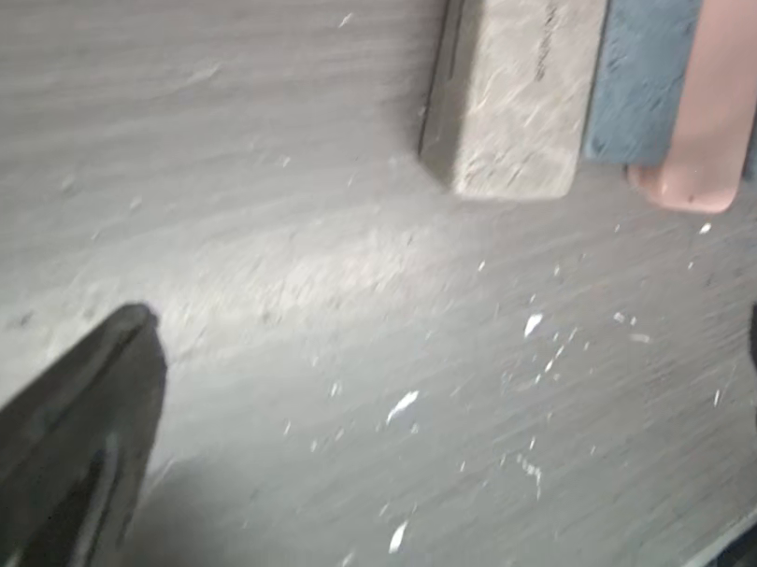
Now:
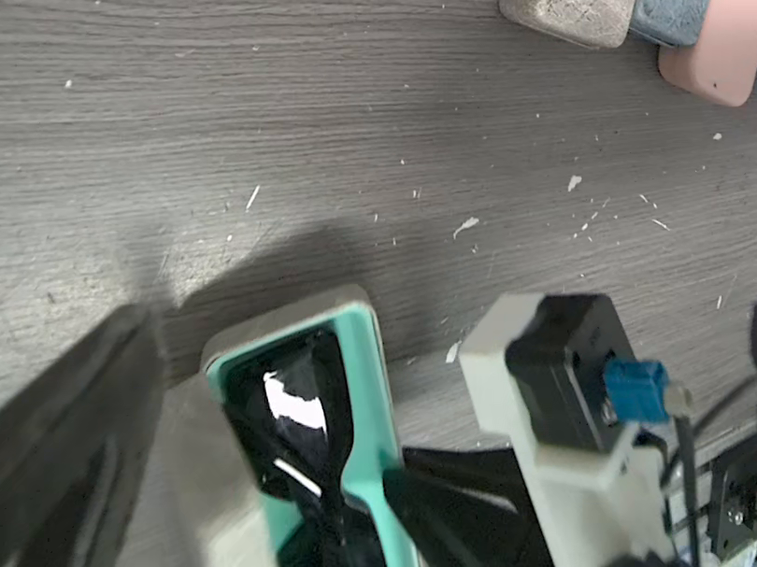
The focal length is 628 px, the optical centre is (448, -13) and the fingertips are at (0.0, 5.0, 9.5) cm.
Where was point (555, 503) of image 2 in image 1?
out of view
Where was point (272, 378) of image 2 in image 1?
out of view
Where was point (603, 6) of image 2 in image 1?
[540, 159]
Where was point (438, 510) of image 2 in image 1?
out of view
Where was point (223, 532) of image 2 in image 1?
out of view
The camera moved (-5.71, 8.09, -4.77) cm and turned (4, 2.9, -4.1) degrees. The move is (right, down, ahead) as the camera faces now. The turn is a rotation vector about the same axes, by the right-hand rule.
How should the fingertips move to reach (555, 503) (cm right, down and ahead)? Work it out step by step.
In image 1: out of view, so can't triangulate
Depth ≈ 19.0 cm
Right of the camera ≈ 3.2 cm
Down from the camera ≈ 14.7 cm
Offset = (right, down, depth) - fingertips = (3.2, 14.7, 19.0) - (0.0, 5.0, 9.5) = (3.2, 9.7, 9.5) cm
Between the fingers? no
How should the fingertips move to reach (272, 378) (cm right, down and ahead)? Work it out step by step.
In image 1: out of view, so can't triangulate
Depth ≈ 23.6 cm
Right of the camera ≈ -6.6 cm
Down from the camera ≈ 13.8 cm
Offset = (right, down, depth) - fingertips = (-6.6, 13.8, 23.6) - (0.0, 5.0, 9.5) = (-6.6, 8.8, 14.1) cm
Between the fingers? no
